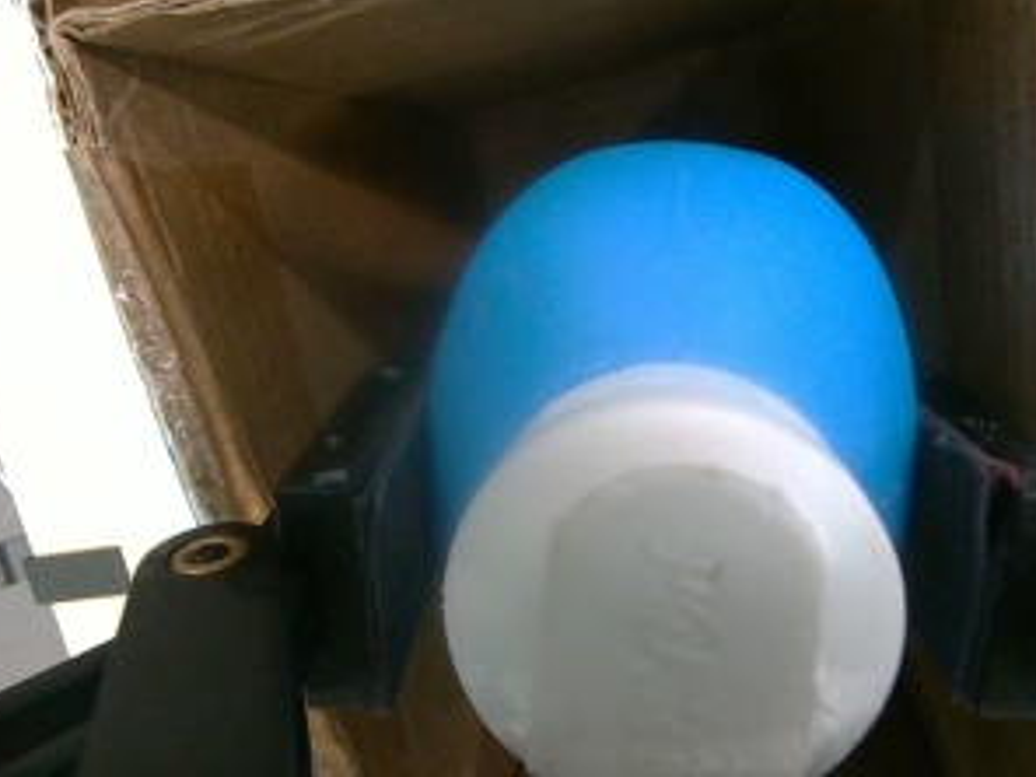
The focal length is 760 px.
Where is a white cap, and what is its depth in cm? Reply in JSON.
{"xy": [673, 586], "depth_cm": 5.7}
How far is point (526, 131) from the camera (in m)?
0.232
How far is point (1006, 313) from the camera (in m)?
0.085
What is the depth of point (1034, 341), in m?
0.080
